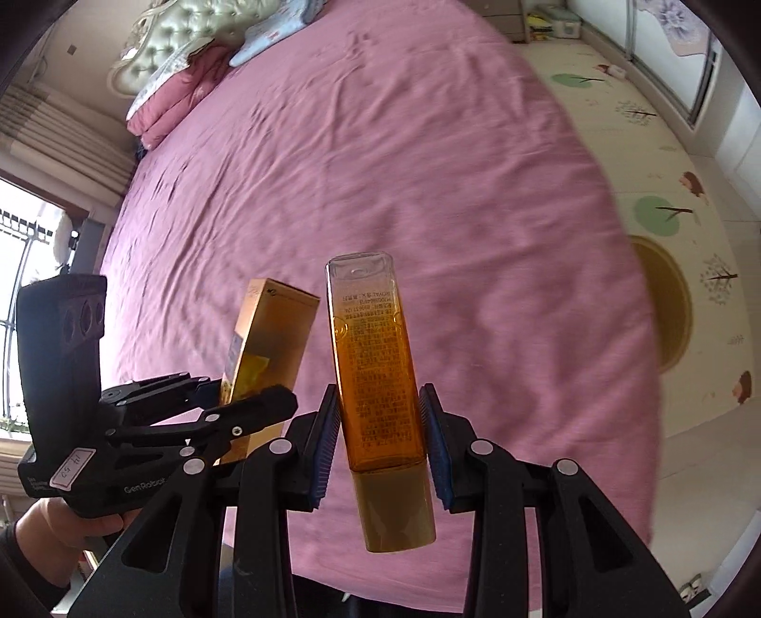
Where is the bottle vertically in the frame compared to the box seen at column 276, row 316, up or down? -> down
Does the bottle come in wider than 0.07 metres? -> no
